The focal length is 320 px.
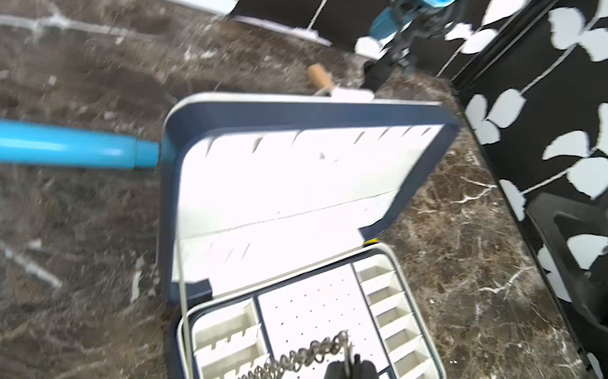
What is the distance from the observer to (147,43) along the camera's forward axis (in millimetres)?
460

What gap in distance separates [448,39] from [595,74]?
0.31 metres

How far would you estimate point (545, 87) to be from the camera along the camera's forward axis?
26.08 inches

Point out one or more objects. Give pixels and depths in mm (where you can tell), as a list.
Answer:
- jewelry chain (278, 369)
- blue tube (22, 144): 320 mm

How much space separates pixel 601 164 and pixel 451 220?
1.116 feet

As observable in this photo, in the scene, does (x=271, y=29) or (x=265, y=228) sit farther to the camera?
(x=271, y=29)

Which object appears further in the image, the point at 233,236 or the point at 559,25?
the point at 559,25

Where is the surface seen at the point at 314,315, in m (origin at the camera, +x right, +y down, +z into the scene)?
(0.012, 0.108, 0.299)

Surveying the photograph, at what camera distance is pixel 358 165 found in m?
0.27

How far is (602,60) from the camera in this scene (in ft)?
1.86

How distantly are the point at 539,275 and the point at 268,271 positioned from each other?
579 millimetres

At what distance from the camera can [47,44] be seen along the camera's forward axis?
15.94 inches

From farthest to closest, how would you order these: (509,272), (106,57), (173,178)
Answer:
1. (509,272)
2. (106,57)
3. (173,178)

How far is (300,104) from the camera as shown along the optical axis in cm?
19.7

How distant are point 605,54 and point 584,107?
0.319ft

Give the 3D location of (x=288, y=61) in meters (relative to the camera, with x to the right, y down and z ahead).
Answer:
(-0.022, -0.204, 0.567)

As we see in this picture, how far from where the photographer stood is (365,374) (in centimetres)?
8.3

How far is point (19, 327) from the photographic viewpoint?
11.15 inches
